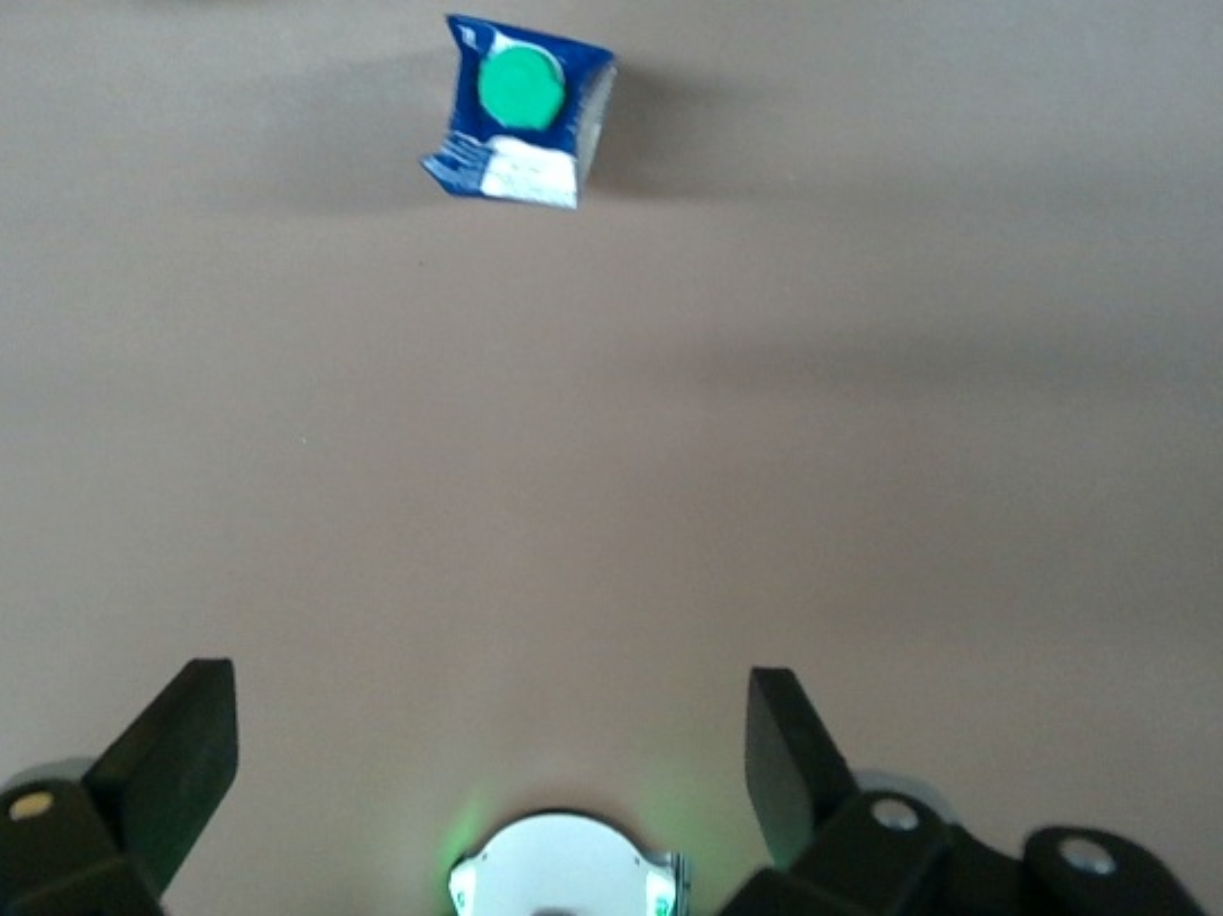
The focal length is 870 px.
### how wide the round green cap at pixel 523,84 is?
approx. 3.4 cm

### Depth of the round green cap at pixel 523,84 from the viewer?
approx. 34.0 cm

